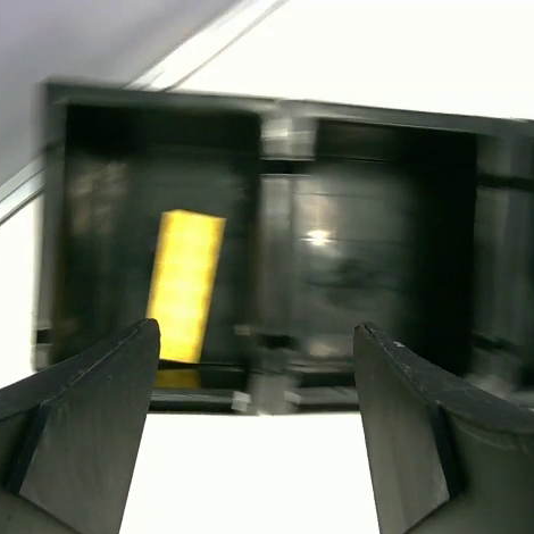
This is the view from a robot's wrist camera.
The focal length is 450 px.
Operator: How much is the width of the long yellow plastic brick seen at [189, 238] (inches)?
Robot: about 1.6 inches
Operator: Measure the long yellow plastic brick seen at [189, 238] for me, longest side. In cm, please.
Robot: about 9.5 centimetres
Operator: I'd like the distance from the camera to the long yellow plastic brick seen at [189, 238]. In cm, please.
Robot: about 28.1 centimetres
